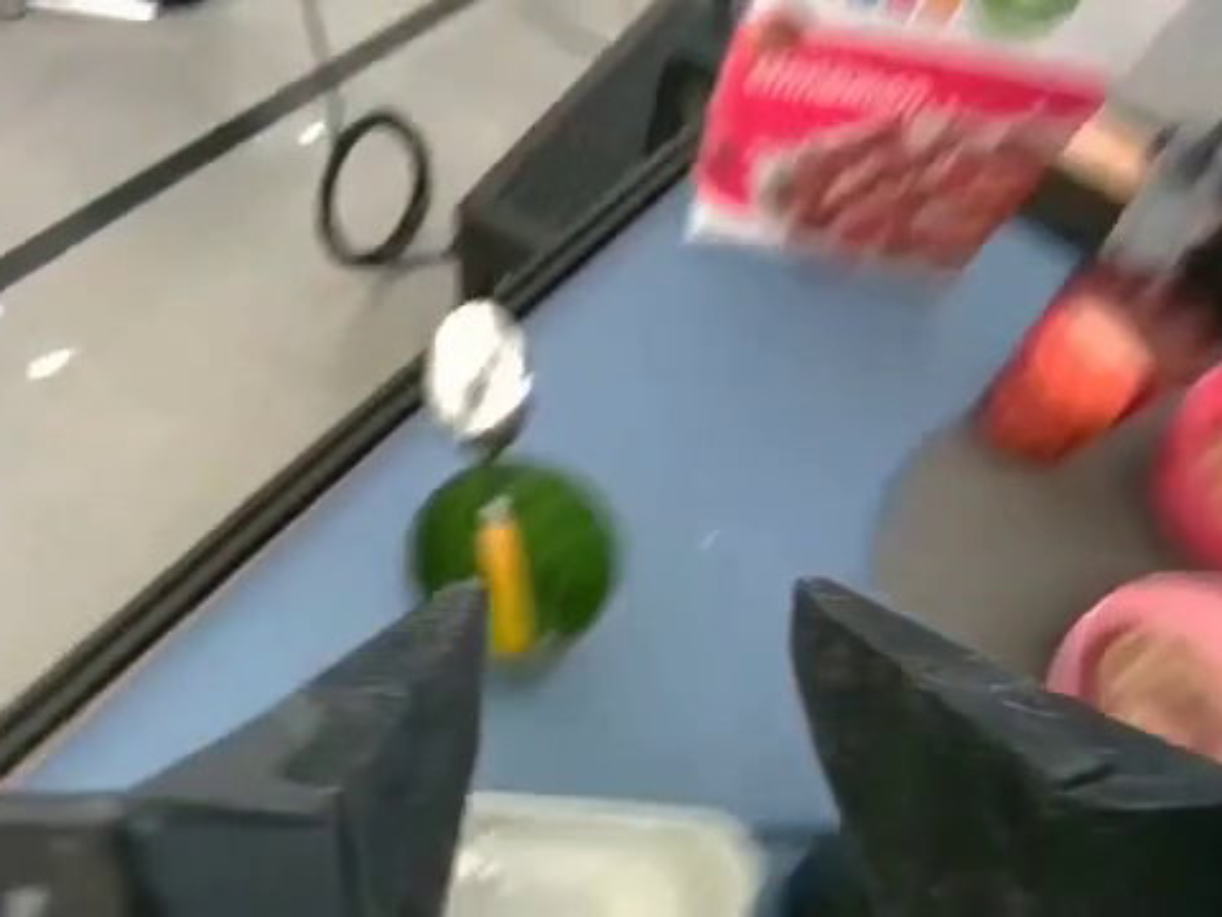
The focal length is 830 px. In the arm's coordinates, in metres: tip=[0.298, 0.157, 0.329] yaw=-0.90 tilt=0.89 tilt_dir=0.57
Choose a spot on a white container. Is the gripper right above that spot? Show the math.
White container: pixel (561, 857)
Spot straight below the gripper: (526, 850)
Error right in the image ≈ 0.016 m
Error up in the image ≈ -0.002 m
Image right, in the arm's axes = (cos(yaw), sin(yaw)) = (cos(-0.90), sin(-0.90)) = (0.622, -0.783)
Image up, in the arm's axes = (-sin(yaw), cos(yaw)) = (0.783, 0.622)
Move = error right × image right + error up × image up = 0.016 × (0.622, -0.783) + (-0.002) × (0.783, 0.622) = (0.008, -0.014) m
Target = tip + move = (0.298, 0.157) + (0.008, -0.014) = (0.306, 0.143) m
Distance to move = √(0.008² + (-0.014)²) = 0.016 m
Lined up (within 0.02 m)? 0.016 < 0.02, so yes
